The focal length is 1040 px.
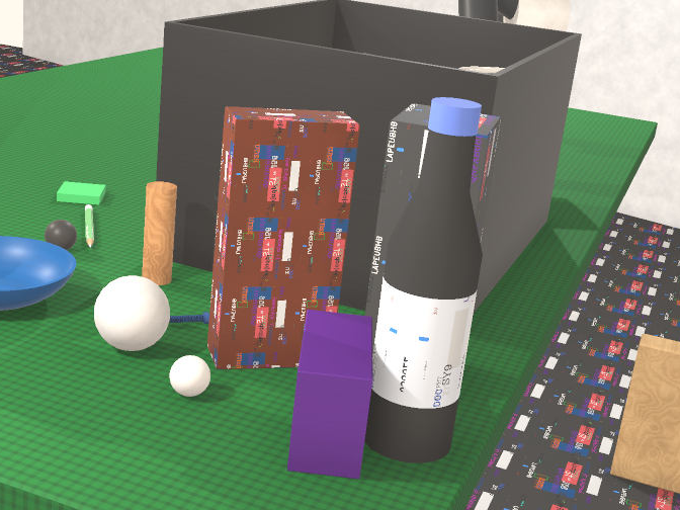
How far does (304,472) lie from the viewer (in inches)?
25.63

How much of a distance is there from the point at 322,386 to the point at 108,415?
15.8cm

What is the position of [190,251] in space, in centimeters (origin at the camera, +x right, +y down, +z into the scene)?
(-13.9, -0.3, 96.6)

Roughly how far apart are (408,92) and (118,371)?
320 mm

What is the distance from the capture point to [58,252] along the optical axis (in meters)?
0.89

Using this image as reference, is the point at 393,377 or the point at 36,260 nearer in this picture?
the point at 393,377

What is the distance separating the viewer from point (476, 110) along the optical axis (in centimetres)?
62.2

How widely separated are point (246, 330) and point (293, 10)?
501 millimetres

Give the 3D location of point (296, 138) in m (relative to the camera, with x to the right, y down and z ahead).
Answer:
(-0.030, -0.082, 0.728)

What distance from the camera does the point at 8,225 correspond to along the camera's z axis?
3.356 ft

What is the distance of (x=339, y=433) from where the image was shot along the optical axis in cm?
64.1

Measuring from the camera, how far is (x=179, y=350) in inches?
31.40

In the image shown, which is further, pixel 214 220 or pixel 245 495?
pixel 214 220

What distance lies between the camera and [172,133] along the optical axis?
93.9cm

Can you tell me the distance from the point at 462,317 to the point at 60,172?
2.311 feet

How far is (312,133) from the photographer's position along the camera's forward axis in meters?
0.73

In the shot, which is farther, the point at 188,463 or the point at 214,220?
the point at 214,220
